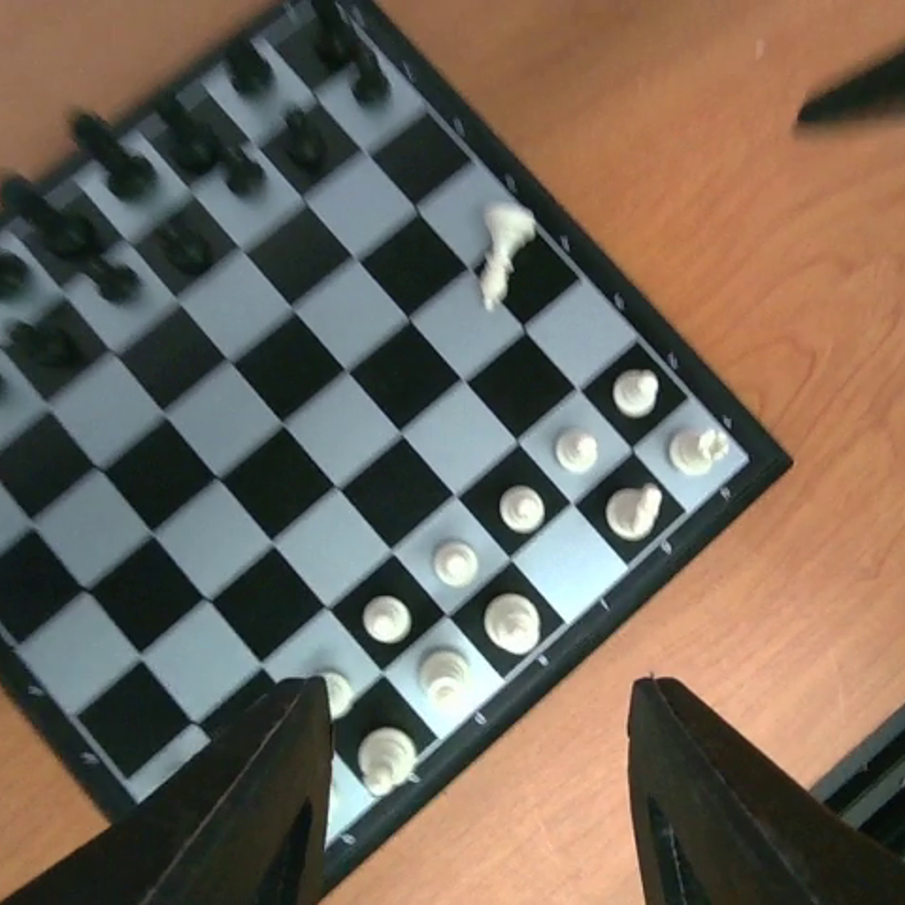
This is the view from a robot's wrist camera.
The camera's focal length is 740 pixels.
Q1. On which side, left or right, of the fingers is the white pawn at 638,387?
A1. right

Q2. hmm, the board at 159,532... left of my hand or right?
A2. left

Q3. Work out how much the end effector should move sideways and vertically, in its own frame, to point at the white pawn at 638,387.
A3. 2.3 in right, 0.9 in down

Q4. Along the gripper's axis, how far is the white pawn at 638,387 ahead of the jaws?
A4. 7.6 in

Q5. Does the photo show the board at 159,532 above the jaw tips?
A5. yes

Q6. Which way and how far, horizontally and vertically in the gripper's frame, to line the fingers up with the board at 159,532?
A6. 4.8 in left, 2.7 in down

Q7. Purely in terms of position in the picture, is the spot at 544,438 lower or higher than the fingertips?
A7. higher

